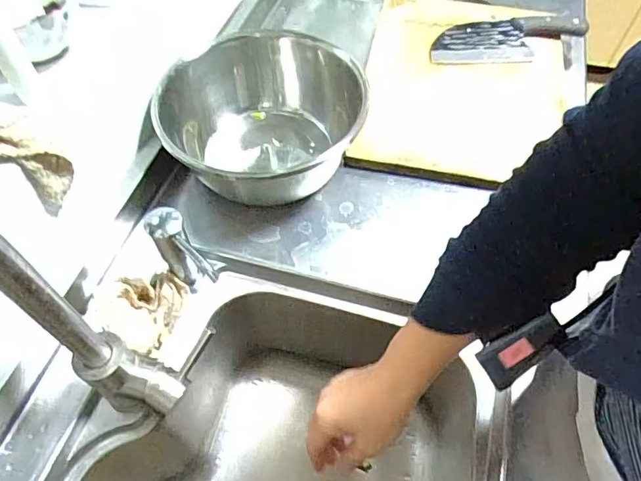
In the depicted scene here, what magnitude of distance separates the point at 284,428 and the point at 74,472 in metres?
0.286

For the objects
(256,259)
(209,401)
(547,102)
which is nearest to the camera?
(256,259)

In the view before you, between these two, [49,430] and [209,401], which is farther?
[209,401]

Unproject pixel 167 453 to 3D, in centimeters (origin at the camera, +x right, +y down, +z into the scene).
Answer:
(-20.0, 27.9, 63.8)

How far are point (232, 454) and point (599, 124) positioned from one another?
1.926 feet

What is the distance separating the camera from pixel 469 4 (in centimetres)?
84.1

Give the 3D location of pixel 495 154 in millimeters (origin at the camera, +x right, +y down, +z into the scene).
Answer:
(339, -167, 942)

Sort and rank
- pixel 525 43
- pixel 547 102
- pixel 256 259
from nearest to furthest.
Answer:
pixel 256 259
pixel 525 43
pixel 547 102

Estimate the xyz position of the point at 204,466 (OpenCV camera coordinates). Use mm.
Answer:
(-155, 302, 649)

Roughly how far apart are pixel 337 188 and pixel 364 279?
137 mm

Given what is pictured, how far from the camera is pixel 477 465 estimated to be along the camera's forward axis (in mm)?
459

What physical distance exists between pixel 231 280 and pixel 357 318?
0.158m

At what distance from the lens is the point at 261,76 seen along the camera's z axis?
68.0 cm

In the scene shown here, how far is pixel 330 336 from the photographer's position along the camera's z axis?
25.41 inches

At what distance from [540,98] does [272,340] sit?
613mm

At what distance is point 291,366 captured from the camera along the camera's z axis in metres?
0.694

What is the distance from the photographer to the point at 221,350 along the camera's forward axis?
0.672m

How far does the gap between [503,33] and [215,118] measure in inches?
18.60

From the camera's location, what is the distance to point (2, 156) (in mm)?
430

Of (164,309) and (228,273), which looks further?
(228,273)

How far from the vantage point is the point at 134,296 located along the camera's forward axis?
515mm

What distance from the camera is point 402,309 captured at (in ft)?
1.814

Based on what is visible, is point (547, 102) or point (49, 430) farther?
point (547, 102)
